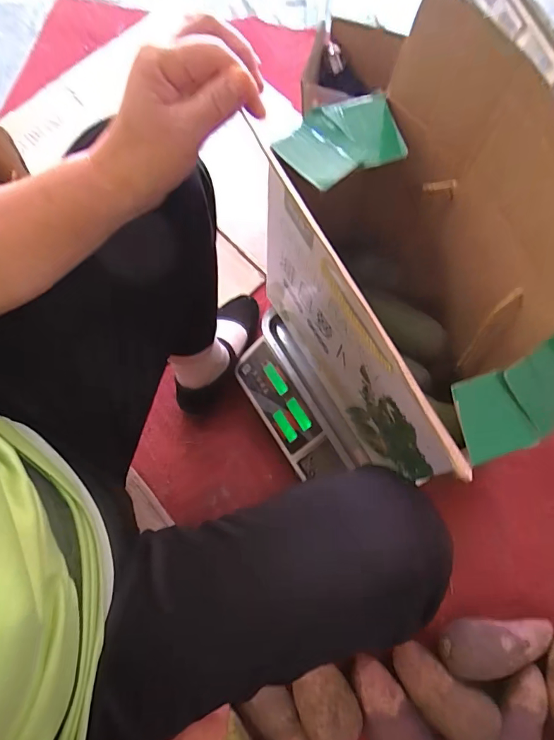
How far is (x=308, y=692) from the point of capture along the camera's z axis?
50.8cm

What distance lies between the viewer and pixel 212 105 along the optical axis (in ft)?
1.016

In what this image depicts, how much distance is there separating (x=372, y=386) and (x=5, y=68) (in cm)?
117.4

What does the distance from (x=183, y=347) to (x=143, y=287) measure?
0.095 m

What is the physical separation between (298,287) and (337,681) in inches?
21.82

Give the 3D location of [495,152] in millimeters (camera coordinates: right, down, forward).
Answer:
(209, -192, 438)

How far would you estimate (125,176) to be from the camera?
12.50 inches

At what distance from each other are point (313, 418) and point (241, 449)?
13.4cm

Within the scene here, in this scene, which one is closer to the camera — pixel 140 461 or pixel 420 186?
pixel 420 186

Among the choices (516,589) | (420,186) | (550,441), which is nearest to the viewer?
(420,186)

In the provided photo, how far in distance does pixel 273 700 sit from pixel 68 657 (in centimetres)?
38.9

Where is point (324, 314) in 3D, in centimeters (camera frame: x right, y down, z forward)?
(5.7, -5.1, 50.1)

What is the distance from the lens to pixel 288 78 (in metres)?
1.085

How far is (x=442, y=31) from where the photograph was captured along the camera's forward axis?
1.349ft

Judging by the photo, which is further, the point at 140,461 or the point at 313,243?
the point at 140,461

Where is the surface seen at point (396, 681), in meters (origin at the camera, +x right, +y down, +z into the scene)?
(0.181, 0.475, 0.536)

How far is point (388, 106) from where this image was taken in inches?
19.13

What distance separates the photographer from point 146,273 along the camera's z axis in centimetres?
49.0

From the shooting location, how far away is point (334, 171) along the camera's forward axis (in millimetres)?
430

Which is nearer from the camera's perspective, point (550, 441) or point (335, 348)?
point (335, 348)

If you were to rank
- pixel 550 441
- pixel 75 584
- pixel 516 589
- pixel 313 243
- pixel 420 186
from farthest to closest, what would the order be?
pixel 550 441
pixel 516 589
pixel 420 186
pixel 313 243
pixel 75 584

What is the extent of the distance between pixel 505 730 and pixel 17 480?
0.700 meters

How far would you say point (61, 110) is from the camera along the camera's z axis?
1.065m
